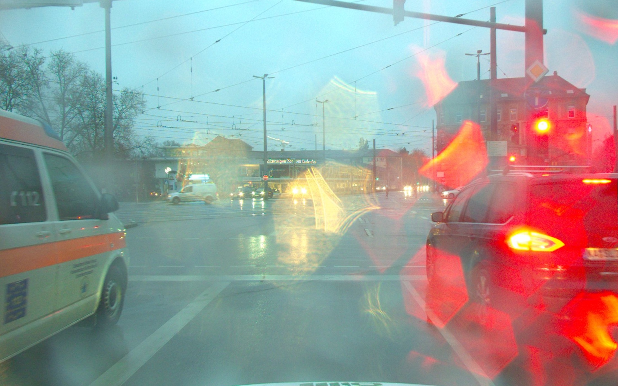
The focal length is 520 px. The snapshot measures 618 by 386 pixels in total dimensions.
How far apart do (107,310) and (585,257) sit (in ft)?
15.4

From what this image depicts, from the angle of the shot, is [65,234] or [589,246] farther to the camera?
[589,246]

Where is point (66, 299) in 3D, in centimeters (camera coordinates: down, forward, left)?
(90, 445, 212)

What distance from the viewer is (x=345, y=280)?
8.96 meters

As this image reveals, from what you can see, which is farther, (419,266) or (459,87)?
(459,87)

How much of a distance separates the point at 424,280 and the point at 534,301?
414 cm

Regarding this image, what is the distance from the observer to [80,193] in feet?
16.0

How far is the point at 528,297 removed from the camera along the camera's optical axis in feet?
16.6

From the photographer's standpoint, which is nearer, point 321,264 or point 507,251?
point 507,251

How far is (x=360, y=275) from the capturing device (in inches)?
368

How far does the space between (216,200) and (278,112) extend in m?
15.2

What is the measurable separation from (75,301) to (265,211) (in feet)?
183

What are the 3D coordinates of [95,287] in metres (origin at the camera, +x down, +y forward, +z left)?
(0.87, 4.86, 2.05)

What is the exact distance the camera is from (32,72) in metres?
12.3

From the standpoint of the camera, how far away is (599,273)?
16.1ft

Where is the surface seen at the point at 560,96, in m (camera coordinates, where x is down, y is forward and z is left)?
(-2.19, 12.82, -6.09)

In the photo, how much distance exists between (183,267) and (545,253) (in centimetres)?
709

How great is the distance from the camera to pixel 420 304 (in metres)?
7.25

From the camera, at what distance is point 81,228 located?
4.78 m

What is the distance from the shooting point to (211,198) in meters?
49.4

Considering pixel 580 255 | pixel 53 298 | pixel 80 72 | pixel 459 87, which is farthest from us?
pixel 459 87

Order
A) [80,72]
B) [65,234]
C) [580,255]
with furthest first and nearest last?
[80,72] > [580,255] > [65,234]

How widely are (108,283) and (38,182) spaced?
1.46 m
